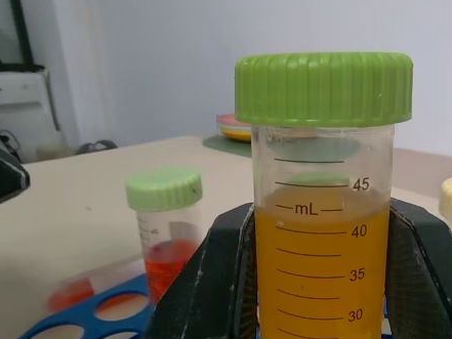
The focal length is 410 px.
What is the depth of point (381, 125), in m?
0.074
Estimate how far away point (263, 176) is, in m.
0.079
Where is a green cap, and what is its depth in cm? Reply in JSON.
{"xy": [351, 88], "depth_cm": 6.6}
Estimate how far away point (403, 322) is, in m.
0.078
